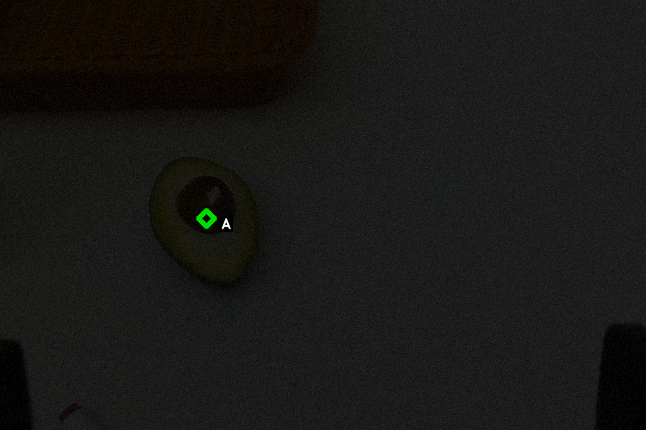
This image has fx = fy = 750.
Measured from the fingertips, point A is 32.5 centimeters away.
